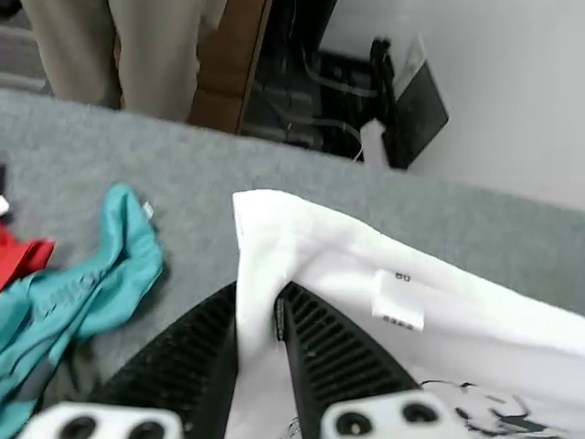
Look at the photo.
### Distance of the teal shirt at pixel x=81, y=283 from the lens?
Roughly 37.8 cm from the viewpoint.

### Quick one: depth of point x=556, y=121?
Approximately 75.1 cm.

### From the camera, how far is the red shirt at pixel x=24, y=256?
Around 38.9 cm.

